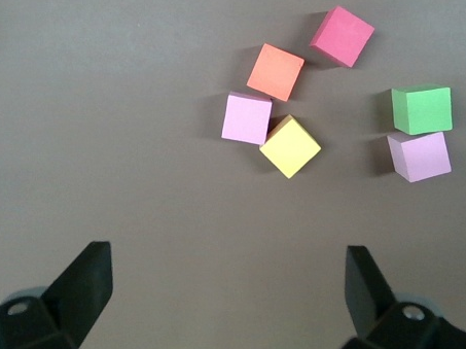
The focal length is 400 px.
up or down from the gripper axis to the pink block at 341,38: up
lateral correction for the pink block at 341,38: right
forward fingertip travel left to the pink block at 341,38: 38.4 centimeters
